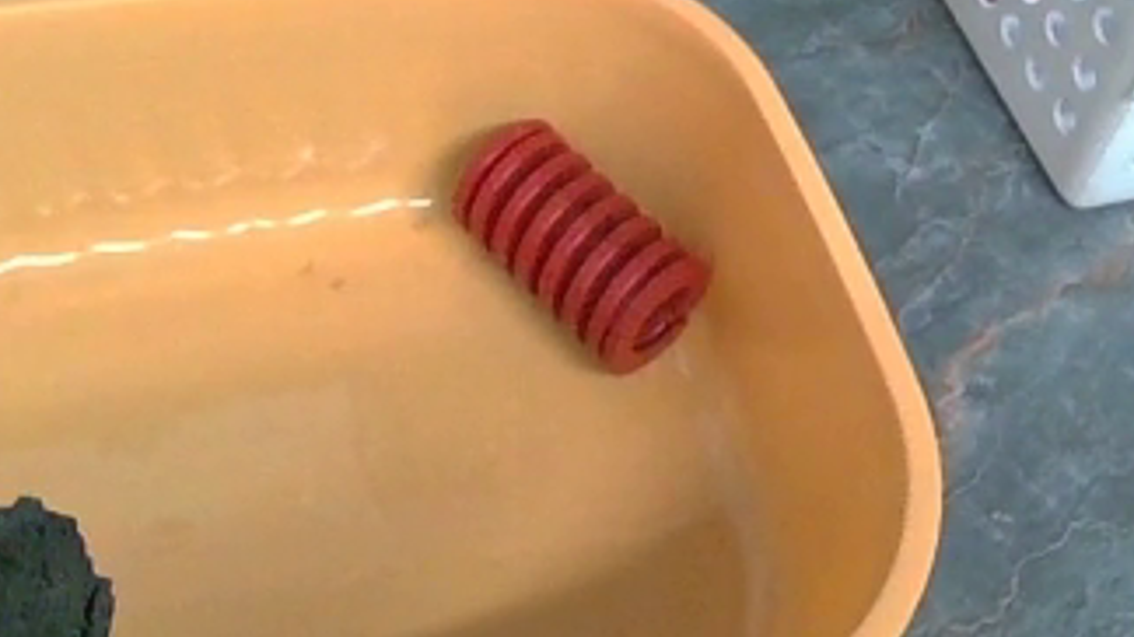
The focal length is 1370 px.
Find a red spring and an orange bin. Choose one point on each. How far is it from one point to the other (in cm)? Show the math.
Red spring: pixel (596, 260), depth ≈ 28.1 cm
Orange bin: pixel (113, 253), depth ≈ 29.1 cm
Gap across the image ≈ 10.5 cm
Depth gap = 29.1 - 28.1 = 1.0 cm
Straight-line distance = sqrt(gap across the image^2 + depth gap^2) = sqrt(10.5^2 + 1.0^2) = 10.5 cm
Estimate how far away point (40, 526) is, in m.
0.09
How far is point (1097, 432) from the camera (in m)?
0.31
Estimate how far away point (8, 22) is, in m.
0.25
